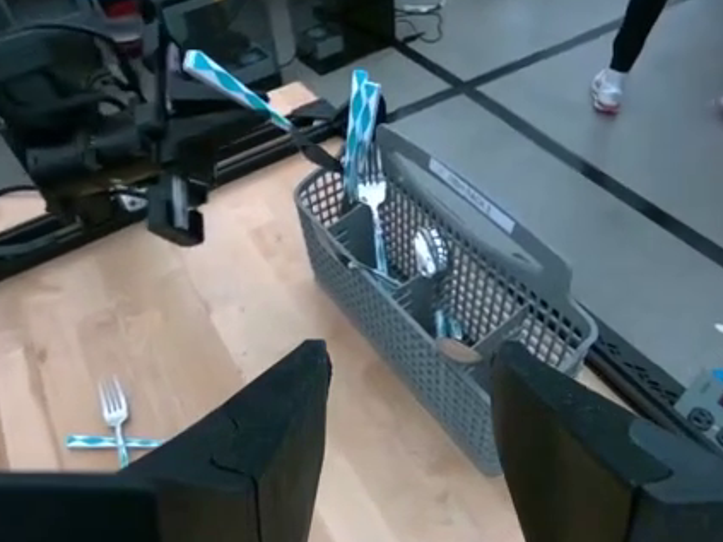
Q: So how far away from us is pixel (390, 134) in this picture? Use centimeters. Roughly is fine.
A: 55
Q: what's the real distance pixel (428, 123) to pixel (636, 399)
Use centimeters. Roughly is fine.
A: 193
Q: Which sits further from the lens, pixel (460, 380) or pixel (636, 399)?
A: pixel (636, 399)
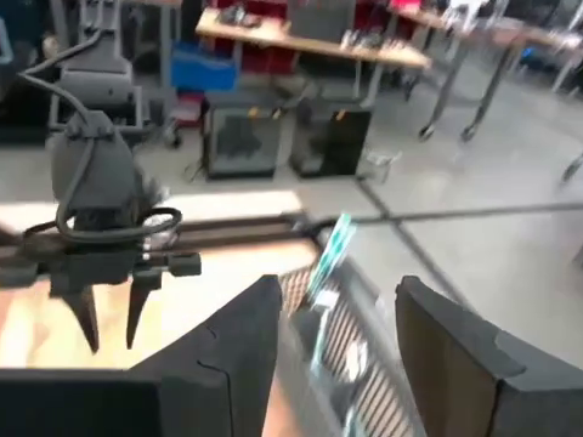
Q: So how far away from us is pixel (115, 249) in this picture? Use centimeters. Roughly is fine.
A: 34
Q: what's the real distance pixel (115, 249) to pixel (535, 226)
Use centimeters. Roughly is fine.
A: 310
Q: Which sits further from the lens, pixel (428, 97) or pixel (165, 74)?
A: pixel (428, 97)
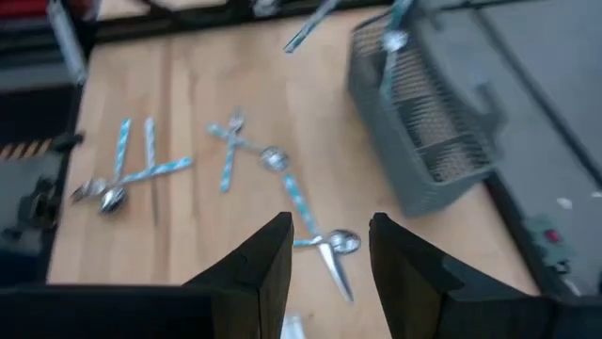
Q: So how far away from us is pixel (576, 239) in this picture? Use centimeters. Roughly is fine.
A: 129
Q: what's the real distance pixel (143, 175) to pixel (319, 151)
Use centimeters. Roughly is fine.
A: 32
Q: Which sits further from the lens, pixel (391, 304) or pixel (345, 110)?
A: pixel (345, 110)
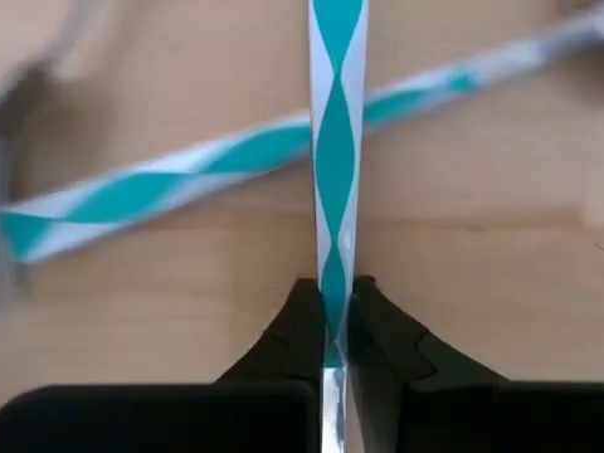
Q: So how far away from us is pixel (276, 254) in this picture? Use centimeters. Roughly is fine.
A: 10
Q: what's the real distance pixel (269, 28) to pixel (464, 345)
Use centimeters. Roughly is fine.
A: 9
